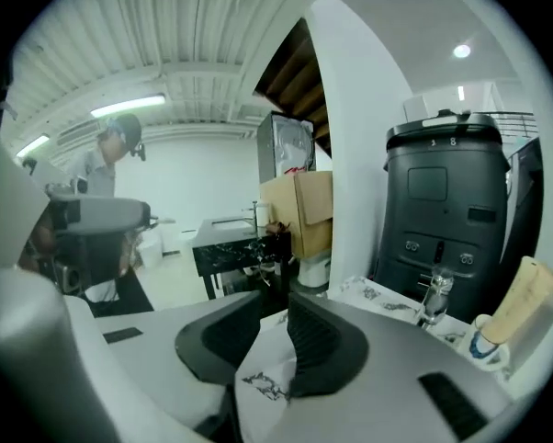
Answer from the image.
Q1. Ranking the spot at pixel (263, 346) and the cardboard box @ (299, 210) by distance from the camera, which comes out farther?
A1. the cardboard box @ (299, 210)

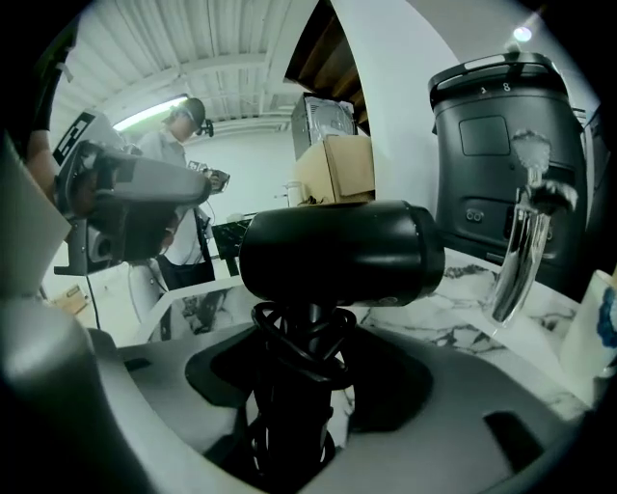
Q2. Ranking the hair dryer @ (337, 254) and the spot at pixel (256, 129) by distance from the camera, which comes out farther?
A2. the spot at pixel (256, 129)

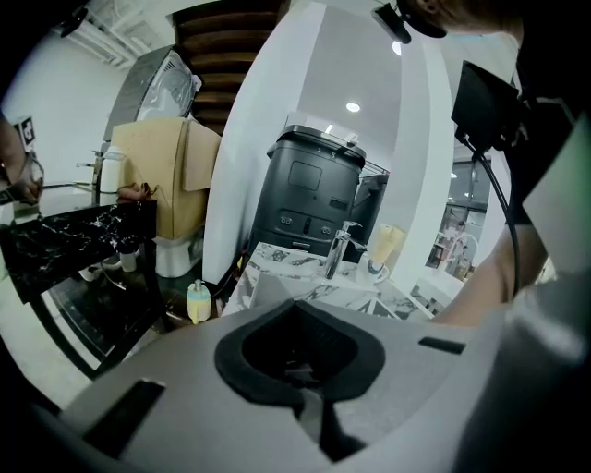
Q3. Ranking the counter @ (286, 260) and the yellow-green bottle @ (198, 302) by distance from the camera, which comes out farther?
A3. the yellow-green bottle

